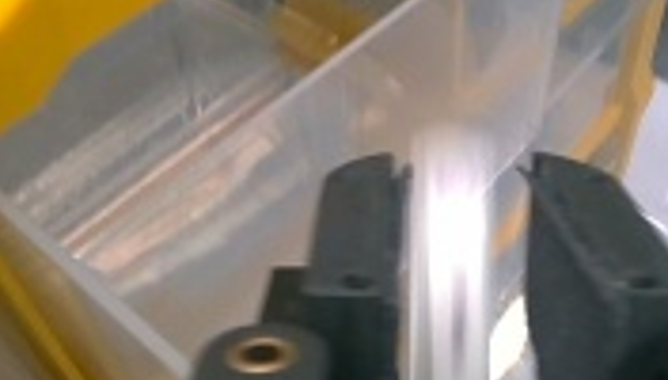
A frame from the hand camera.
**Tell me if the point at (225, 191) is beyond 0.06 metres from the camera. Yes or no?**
Yes

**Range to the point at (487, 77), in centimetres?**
~17.2 centimetres

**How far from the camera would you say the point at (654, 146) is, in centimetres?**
~47.6 centimetres

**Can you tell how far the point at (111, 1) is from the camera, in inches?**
~4.7 inches

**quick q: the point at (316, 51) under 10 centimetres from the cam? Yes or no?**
No

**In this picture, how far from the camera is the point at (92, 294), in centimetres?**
~9.8 centimetres

